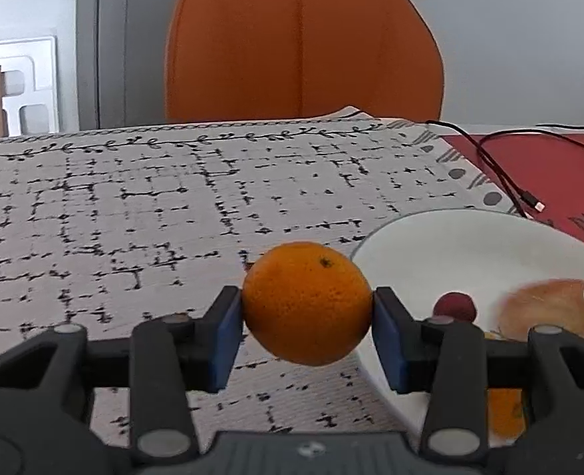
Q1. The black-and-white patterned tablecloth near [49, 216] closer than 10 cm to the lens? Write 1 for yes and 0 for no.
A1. 0

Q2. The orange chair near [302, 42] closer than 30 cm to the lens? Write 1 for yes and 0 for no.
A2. 0

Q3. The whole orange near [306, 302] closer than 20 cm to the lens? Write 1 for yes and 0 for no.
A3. 1

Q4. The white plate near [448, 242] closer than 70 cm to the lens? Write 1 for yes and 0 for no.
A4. 1

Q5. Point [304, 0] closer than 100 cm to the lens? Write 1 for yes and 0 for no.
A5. 1

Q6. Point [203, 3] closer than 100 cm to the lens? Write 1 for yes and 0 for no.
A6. 1

